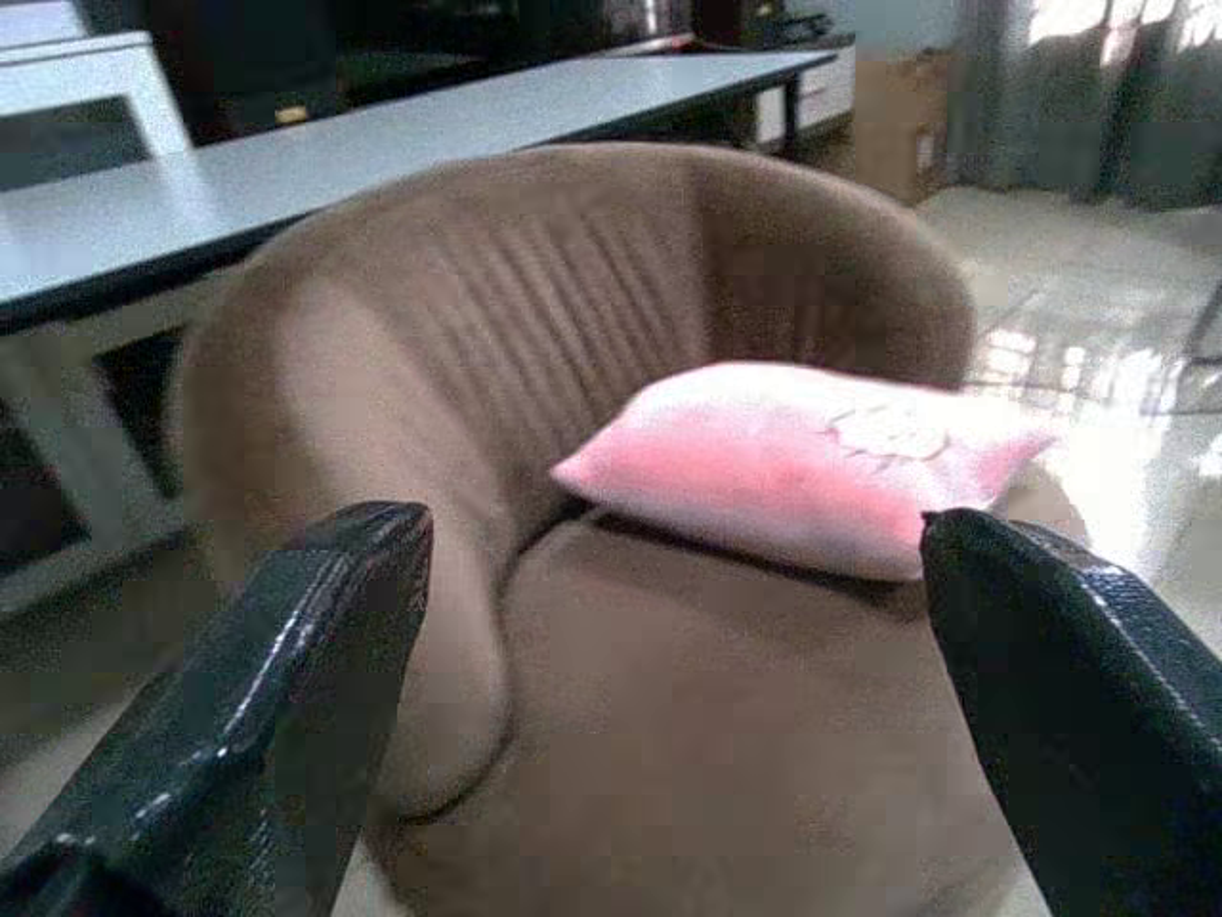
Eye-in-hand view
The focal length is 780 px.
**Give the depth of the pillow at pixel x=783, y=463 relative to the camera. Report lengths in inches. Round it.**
24 in

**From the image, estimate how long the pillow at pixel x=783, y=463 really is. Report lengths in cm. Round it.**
35 cm

